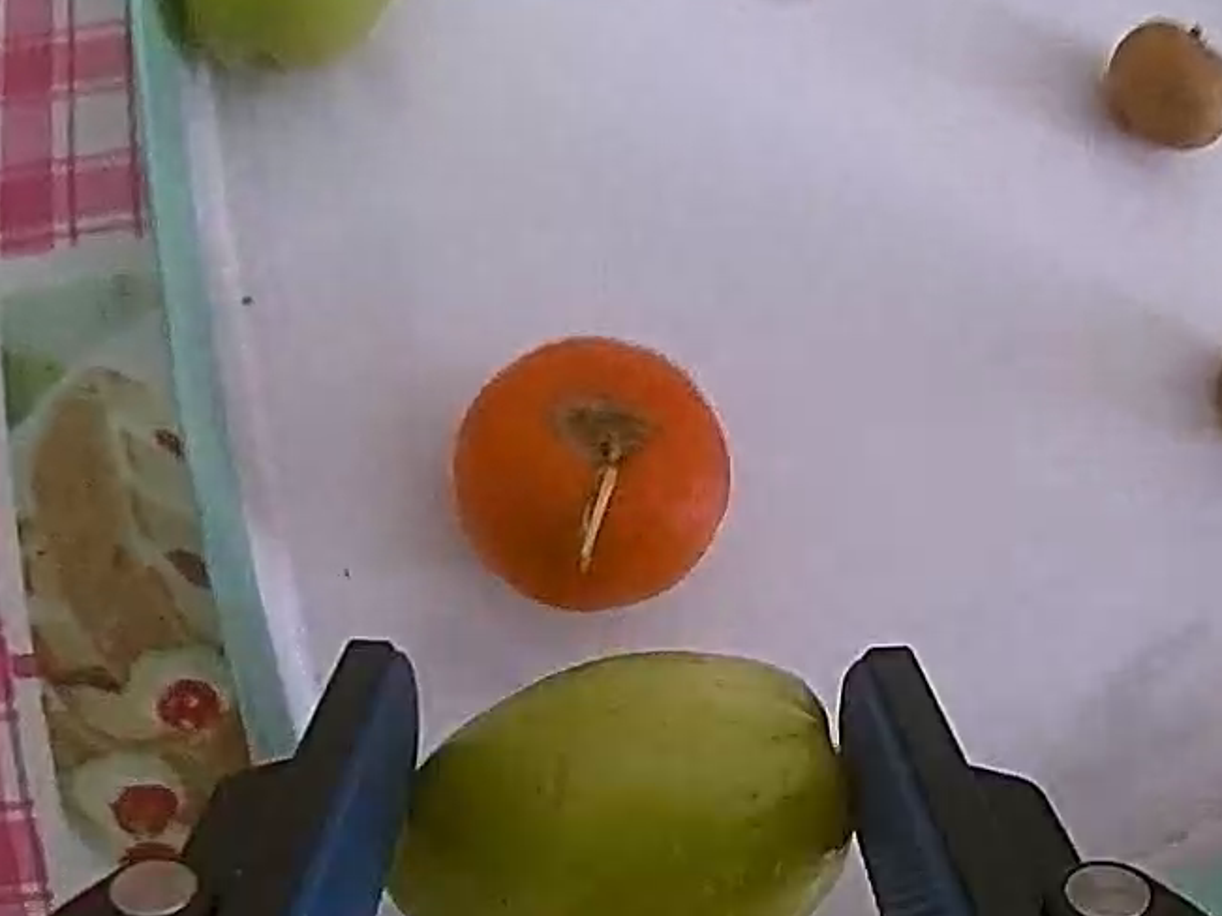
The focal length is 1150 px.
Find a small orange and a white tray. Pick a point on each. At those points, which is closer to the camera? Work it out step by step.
Small orange: at (590, 472), depth ≈ 13.8 cm
White tray: at (954, 320), depth ≈ 19.2 cm
Compare the depths: 13.8 < 19.2
Closer to the camera: small orange
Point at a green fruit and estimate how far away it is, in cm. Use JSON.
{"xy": [642, 819], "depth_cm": 9.7}
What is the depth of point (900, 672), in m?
0.106
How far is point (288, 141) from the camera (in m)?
0.173
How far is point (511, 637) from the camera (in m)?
0.160
